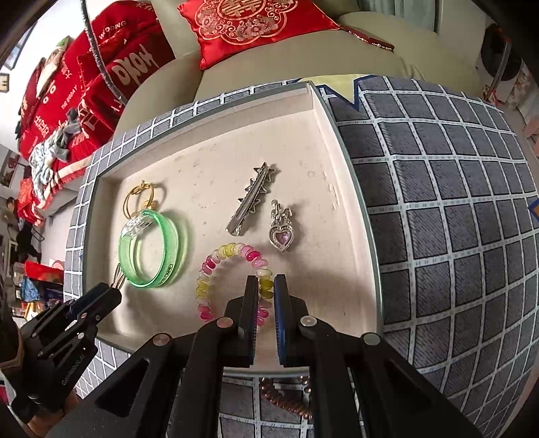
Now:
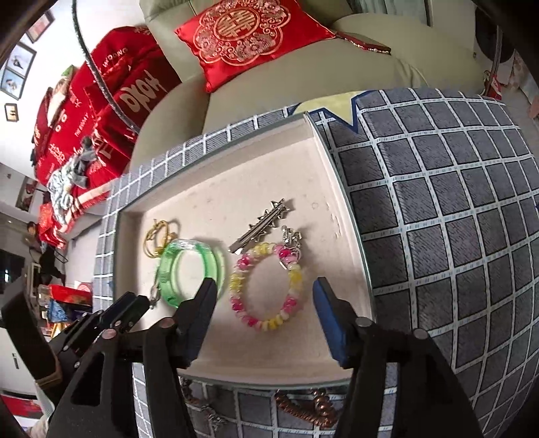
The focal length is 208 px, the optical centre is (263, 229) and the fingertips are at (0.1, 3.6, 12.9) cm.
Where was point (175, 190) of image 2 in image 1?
[160, 154]
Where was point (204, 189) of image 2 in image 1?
[191, 154]
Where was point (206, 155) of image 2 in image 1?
[196, 117]
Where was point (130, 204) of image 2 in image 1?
[110, 168]
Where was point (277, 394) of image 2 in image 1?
[262, 382]
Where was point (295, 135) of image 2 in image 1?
[295, 103]
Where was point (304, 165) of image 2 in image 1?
[301, 133]
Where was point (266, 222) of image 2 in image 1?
[257, 187]
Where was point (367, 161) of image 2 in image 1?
[367, 138]
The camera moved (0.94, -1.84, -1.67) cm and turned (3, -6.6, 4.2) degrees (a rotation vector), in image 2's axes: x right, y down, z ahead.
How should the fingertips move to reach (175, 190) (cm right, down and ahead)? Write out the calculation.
Match in image 1: (160, 154)
Lens distortion: too large to triangulate
Depth by eye ≈ 23.9 cm
Right of the camera ≈ -11.0 cm
Down from the camera ≈ -5.0 cm
Offset = (right, down, depth) - fingertips = (-11.0, -5.0, 23.9) - (0.1, 3.6, 12.9) = (-11.1, -8.6, 11.0) cm
Would the fingertips close on that exact spot? no
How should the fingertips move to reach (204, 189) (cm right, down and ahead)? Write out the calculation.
Match in image 1: (191, 154)
Lens distortion: too large to triangulate
Depth by eye ≈ 22.8 cm
Right of the camera ≈ -6.8 cm
Down from the camera ≈ -4.6 cm
Offset = (right, down, depth) - fingertips = (-6.8, -4.6, 22.8) - (0.1, 3.6, 12.9) = (-6.9, -8.2, 9.9) cm
Would the fingertips close on that exact spot? no
